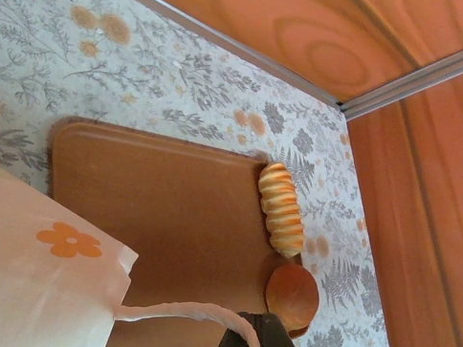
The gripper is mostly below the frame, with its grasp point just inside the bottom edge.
how far r the fingers from the round brown bun
I need it in inches. Reply in plain English.
Answer: The round brown bun lies roughly 17.0 inches from the fingertips.
